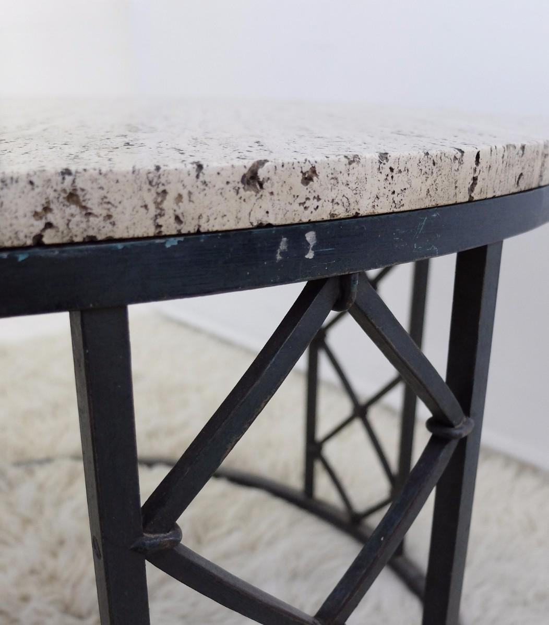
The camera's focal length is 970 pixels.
(1) How far away does the metal rod seen at 408,392 sit from the point where this was shot in mm?
Solution: About 1103 mm from the camera.
